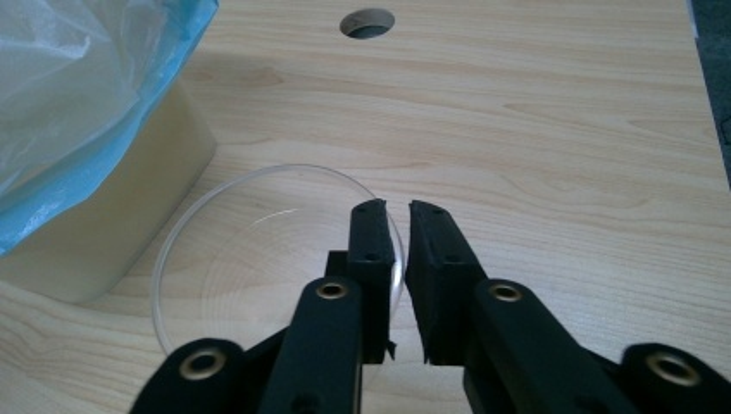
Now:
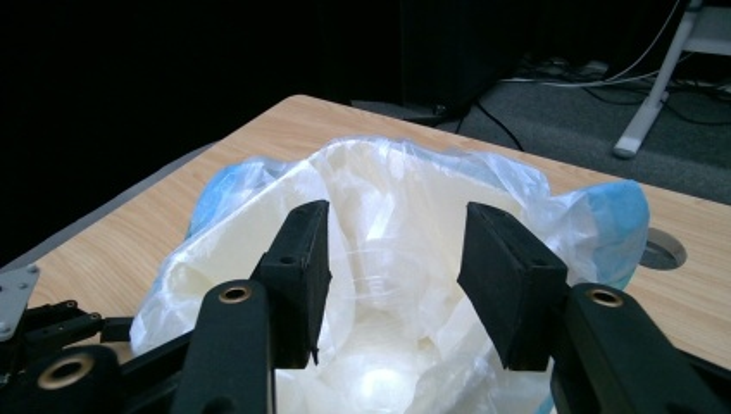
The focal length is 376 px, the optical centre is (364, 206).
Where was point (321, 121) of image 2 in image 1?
out of view
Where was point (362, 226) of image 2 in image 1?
out of view
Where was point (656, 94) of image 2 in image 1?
out of view
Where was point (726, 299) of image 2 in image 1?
[417, 45]
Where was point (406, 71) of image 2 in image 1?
out of view
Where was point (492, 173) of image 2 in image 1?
out of view
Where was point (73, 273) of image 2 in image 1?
out of view
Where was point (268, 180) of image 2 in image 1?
out of view
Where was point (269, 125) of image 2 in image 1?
out of view
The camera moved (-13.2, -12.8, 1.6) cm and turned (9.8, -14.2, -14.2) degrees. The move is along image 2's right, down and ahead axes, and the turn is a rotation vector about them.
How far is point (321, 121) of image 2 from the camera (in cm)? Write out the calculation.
Same point in image 1: out of view, so can't triangulate
Estimated depth ≈ 57.3 cm
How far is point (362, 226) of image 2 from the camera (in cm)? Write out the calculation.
Same point in image 1: out of view, so can't triangulate
Estimated depth ≈ 27.0 cm
